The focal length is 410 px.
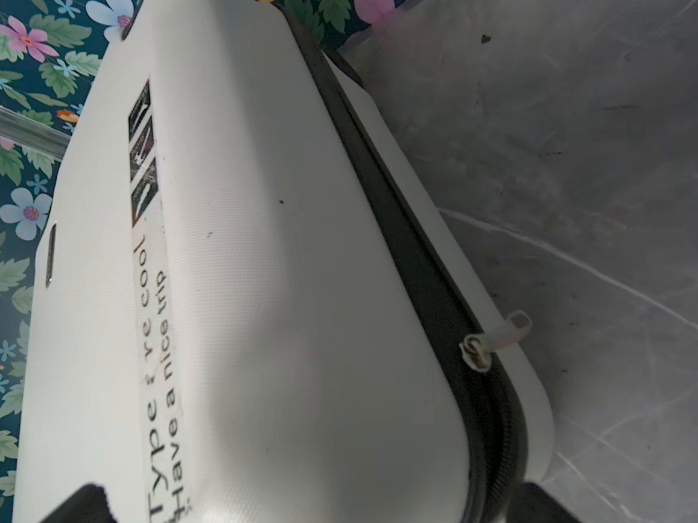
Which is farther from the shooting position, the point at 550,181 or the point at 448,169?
the point at 448,169

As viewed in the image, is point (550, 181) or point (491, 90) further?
point (491, 90)

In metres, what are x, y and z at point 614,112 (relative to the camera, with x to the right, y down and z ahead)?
(0.166, -0.088, 0.280)

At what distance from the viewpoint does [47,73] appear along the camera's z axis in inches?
22.67

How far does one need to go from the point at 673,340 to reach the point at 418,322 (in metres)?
0.165

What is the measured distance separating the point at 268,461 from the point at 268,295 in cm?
4.7

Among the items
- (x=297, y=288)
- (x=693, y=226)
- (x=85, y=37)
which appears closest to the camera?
(x=297, y=288)

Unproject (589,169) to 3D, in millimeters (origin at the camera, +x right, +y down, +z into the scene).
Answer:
(152, -55, 280)

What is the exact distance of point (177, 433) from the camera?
0.126m

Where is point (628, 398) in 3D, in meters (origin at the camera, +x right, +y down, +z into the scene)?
(0.151, 0.071, 0.238)

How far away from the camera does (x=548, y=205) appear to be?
29.1 cm

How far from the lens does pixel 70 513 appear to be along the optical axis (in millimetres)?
76

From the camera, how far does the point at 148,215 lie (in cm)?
17.2

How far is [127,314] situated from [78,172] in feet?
0.562

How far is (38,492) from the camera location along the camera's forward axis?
21.4 centimetres

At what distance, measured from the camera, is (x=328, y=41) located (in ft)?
1.669

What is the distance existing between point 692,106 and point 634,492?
0.203m

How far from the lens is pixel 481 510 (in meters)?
0.139

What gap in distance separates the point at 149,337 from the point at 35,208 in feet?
2.501

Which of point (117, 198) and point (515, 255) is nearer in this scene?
point (117, 198)

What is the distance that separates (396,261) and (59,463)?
204 millimetres

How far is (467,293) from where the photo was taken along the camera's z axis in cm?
19.2

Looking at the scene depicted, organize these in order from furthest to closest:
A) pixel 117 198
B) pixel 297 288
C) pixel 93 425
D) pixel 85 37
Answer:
pixel 85 37 > pixel 117 198 > pixel 93 425 > pixel 297 288
